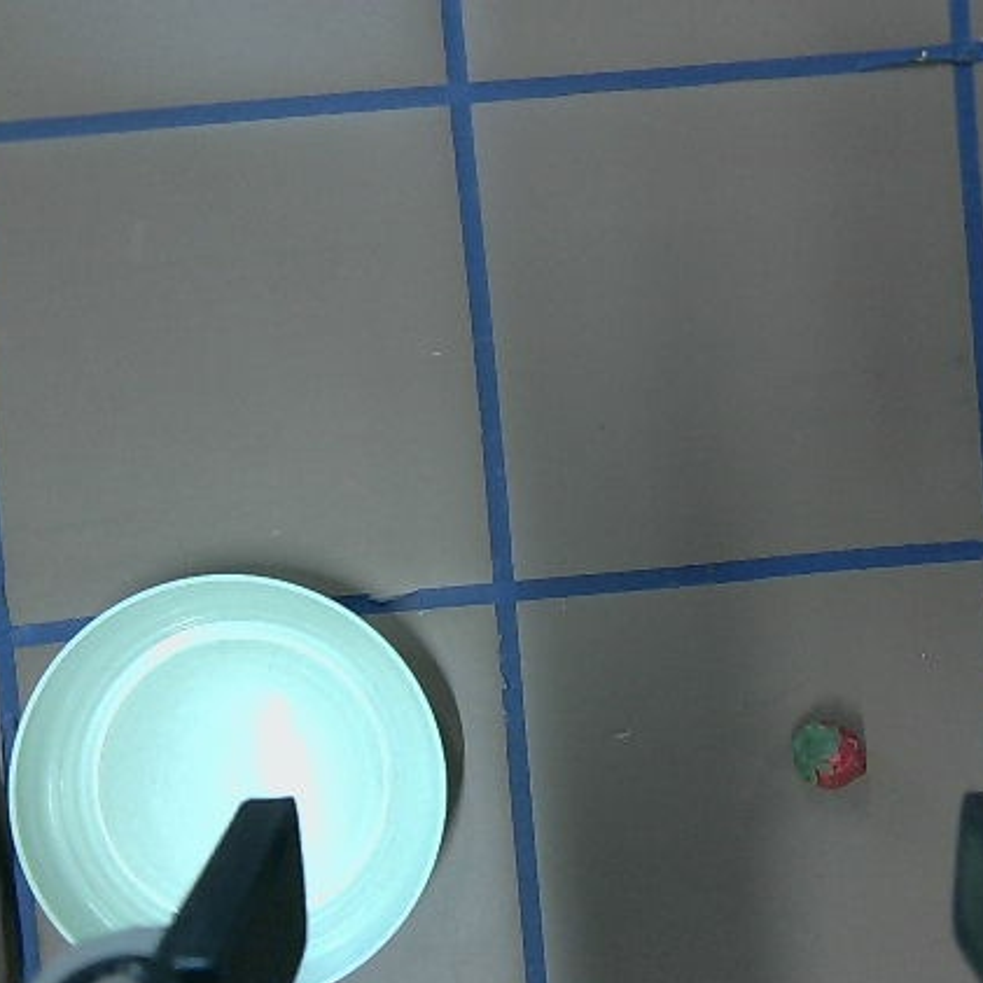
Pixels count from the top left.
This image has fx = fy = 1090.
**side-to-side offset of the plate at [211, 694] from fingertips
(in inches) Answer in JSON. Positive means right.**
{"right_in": -6.9}

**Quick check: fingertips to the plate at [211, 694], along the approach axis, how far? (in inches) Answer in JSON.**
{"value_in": 13.0}

